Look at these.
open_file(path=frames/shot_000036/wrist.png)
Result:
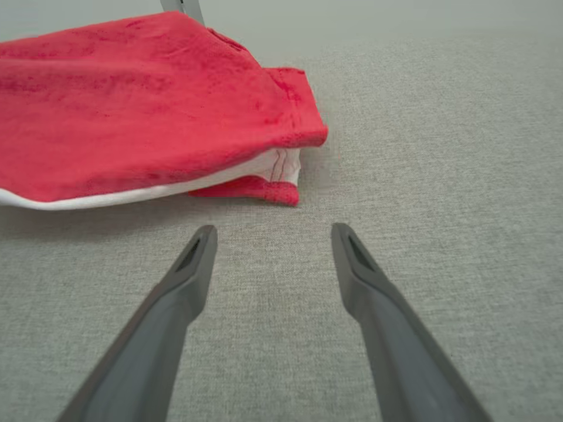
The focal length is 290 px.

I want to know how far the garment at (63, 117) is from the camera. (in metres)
About 0.163 m from the camera.
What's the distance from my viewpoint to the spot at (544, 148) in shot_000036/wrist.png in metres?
Depth: 0.183 m.
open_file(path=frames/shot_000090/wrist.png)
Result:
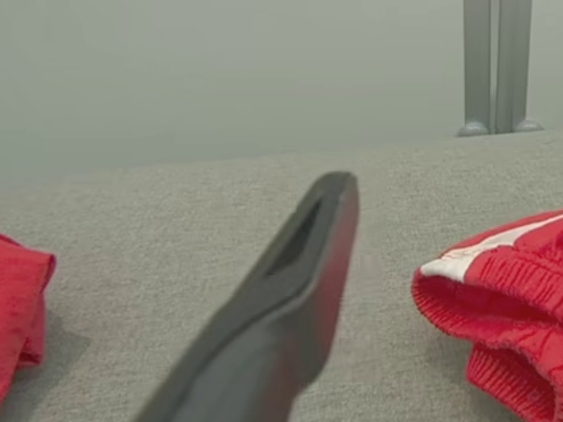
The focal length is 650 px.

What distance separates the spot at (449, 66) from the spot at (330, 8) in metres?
It comes to 0.152 m.
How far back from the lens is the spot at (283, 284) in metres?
Looks like 0.084 m.
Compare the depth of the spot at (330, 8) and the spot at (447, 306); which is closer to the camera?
The nearer one is the spot at (447, 306).
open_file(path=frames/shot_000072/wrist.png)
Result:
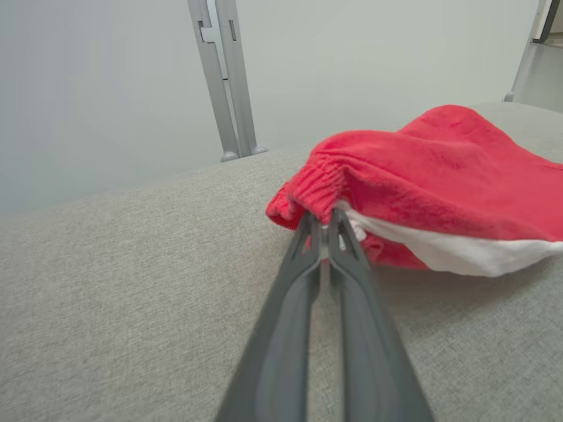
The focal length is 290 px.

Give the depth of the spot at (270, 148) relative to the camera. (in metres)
Close to 0.700 m.
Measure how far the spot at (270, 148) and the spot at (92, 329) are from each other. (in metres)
Around 0.566 m.
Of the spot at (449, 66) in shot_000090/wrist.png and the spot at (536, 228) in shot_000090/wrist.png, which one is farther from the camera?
The spot at (449, 66) in shot_000090/wrist.png sits farther back.
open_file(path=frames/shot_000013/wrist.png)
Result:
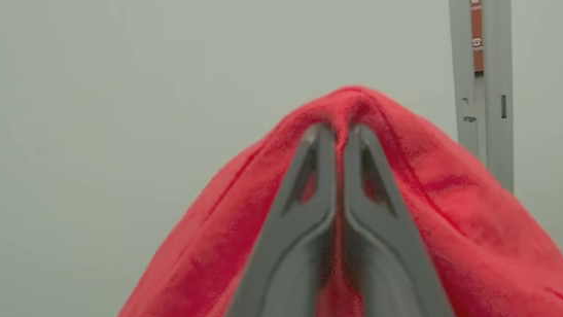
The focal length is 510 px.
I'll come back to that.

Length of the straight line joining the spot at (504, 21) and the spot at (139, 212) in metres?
They're about 0.574 m apart.
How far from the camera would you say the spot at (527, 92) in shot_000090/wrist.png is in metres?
It's roughly 0.733 m from the lens.
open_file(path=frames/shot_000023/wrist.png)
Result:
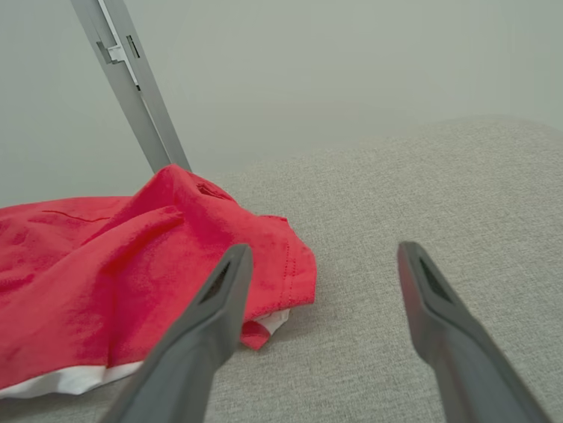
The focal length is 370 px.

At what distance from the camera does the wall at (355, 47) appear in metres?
Depth: 0.652 m.
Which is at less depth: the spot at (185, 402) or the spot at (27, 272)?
Closer: the spot at (185, 402)
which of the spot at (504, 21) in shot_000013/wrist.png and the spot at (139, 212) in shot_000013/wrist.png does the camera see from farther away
The spot at (139, 212) in shot_000013/wrist.png, by depth.
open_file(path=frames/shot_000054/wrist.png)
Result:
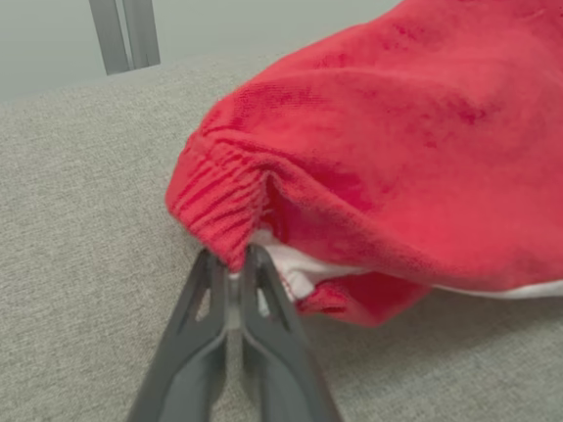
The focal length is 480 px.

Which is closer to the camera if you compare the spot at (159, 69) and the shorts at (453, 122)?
The shorts at (453, 122).
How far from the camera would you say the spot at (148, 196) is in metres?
0.219 m, roughly.
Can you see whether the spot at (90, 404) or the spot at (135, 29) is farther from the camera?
The spot at (135, 29), it's more distant.
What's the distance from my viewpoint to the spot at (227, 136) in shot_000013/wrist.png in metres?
I'd estimate 0.707 m.
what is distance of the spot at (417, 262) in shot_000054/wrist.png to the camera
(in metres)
I'd say 0.126 m.
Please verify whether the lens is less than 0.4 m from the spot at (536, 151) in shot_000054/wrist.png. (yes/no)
yes
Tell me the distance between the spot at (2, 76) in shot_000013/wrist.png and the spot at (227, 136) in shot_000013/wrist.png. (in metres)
0.302 m
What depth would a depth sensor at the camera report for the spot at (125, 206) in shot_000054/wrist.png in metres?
Estimated at 0.213 m.
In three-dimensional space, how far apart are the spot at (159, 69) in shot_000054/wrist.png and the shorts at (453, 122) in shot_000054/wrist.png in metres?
It comes to 0.254 m.
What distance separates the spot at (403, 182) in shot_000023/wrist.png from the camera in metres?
Its depth is about 0.329 m.
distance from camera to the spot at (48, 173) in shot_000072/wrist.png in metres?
I'd say 0.573 m.
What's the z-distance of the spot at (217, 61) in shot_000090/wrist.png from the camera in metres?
Depth: 0.749 m.
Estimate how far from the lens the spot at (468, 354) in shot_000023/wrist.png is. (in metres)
It's roughly 0.068 m from the lens.
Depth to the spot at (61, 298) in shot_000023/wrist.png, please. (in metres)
Approximately 0.213 m.
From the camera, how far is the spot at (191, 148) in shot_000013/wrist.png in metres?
Depth: 0.713 m.
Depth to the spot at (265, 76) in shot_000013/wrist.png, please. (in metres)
0.679 m or so.
